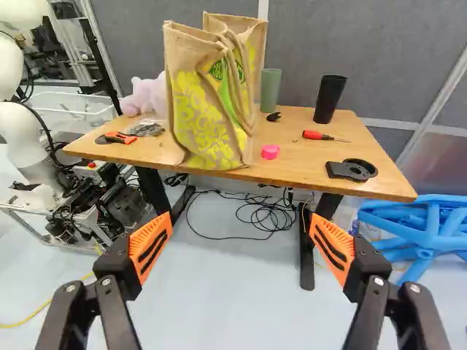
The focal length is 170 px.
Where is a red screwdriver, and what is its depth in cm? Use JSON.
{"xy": [309, 134], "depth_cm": 63.2}
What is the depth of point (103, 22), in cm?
82.4
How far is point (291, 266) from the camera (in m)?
0.913
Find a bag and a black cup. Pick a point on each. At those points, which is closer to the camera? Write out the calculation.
Bag: at (208, 76), depth ≈ 35.1 cm
Black cup: at (333, 84), depth ≈ 62.8 cm
Comparison: 35.1 < 62.8
Closer to the camera: bag
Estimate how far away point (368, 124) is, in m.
0.867
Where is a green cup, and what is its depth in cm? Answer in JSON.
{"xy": [271, 76], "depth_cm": 71.7}
